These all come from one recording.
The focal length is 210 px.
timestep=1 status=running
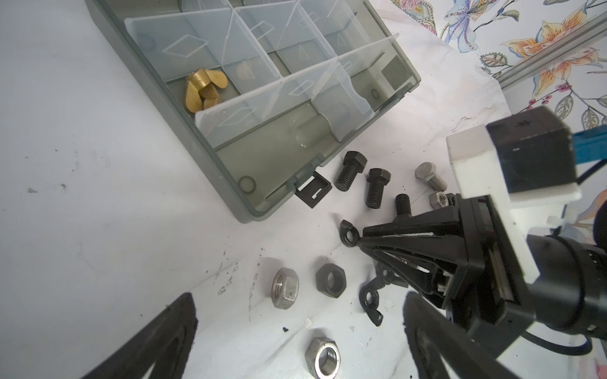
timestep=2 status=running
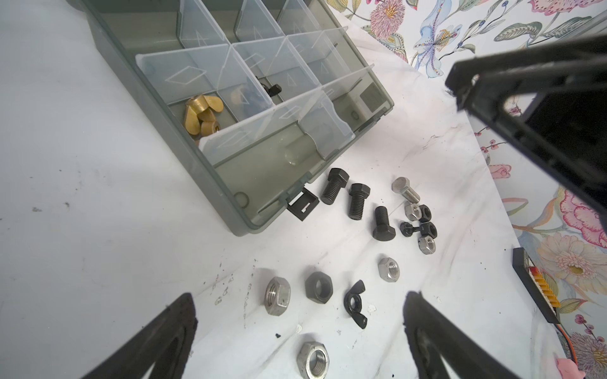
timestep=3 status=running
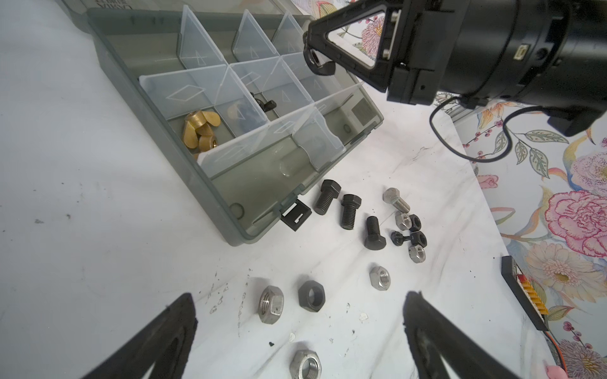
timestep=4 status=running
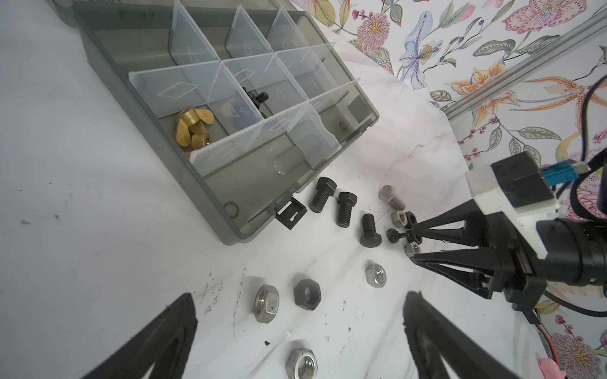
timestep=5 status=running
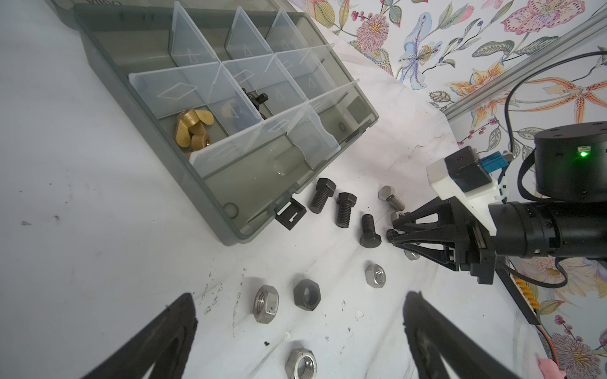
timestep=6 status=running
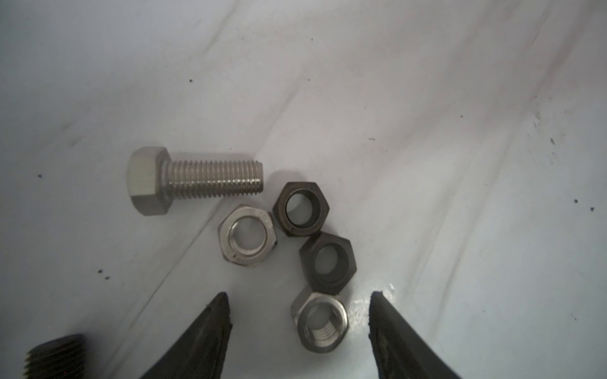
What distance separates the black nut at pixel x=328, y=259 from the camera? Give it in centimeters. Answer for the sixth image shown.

About 10.8 centimetres

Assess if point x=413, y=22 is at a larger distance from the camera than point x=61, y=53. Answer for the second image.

Yes

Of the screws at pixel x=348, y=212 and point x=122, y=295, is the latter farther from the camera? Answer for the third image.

No

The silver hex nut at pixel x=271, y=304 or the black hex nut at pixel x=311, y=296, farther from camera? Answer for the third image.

The black hex nut

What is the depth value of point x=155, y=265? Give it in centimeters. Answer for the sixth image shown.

About 9.6 centimetres

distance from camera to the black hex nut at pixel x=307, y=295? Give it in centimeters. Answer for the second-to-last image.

About 20.6 centimetres

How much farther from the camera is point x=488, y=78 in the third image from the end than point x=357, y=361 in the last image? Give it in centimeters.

59.0 centimetres

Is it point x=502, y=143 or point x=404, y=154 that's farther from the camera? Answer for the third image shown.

Point x=502, y=143

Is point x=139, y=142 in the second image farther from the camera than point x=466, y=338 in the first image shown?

Yes

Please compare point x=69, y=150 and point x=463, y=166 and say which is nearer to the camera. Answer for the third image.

Point x=69, y=150

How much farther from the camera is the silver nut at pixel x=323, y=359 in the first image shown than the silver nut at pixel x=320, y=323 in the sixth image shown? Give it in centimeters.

6.1 centimetres

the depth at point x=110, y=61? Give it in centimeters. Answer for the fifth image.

About 14.7 centimetres

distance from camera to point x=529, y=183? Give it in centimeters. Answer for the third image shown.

About 62.0 centimetres

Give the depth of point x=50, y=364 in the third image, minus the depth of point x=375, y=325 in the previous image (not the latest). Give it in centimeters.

-13.3 centimetres

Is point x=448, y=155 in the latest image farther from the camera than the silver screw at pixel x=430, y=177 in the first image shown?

No

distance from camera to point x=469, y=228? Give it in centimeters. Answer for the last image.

About 12.5 centimetres

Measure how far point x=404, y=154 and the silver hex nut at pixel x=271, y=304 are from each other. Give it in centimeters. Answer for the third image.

About 39.9 centimetres

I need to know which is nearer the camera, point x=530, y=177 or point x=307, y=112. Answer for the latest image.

Point x=307, y=112

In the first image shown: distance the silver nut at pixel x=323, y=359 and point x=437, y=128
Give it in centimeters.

About 38.2 centimetres

